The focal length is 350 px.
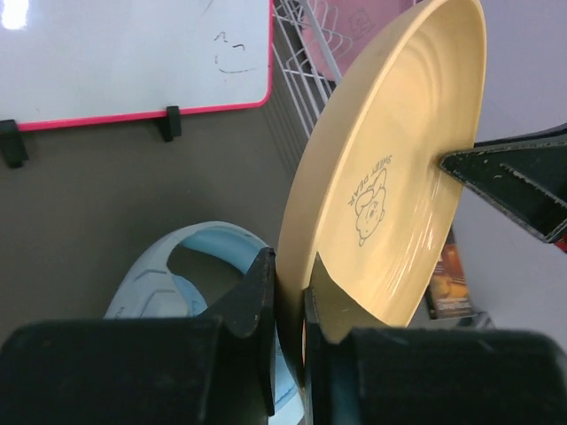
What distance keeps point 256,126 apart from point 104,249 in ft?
0.852

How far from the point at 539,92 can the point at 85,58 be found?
0.691 meters

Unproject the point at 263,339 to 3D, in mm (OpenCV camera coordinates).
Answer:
(-6, 30, 83)

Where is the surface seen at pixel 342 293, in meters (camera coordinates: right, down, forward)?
(0.015, 0.022, 0.095)

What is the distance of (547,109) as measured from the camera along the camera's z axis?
23.51 inches

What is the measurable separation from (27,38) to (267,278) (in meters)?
0.277

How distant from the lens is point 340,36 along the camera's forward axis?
0.573 m

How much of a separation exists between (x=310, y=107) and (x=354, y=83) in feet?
1.599

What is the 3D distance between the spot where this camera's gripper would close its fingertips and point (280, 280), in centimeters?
4.0

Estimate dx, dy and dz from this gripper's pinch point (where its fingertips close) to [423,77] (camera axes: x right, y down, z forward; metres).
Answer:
(0.068, -0.088, 0.026)

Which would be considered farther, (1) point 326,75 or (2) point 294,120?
(1) point 326,75

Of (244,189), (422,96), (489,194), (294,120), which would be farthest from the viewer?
(294,120)

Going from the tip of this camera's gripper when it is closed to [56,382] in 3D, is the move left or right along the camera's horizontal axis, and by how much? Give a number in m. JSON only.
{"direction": "left", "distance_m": 0.022}

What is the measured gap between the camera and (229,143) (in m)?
0.434

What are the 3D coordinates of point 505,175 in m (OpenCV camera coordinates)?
(0.140, -0.024, 0.220)

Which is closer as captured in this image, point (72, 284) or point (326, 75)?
point (72, 284)

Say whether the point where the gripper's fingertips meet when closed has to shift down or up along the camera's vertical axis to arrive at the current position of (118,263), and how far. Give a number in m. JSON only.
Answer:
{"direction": "down", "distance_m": 0.025}

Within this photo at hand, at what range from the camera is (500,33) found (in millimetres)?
617

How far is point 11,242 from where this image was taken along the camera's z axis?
257mm

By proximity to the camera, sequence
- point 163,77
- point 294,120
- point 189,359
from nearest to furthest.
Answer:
point 189,359 → point 163,77 → point 294,120

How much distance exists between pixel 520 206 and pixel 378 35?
0.172 meters

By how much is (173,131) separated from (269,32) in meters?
0.188

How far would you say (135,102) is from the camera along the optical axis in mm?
325

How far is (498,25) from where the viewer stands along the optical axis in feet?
2.028

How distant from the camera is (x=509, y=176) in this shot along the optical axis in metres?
0.220

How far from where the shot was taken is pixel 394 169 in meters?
0.200
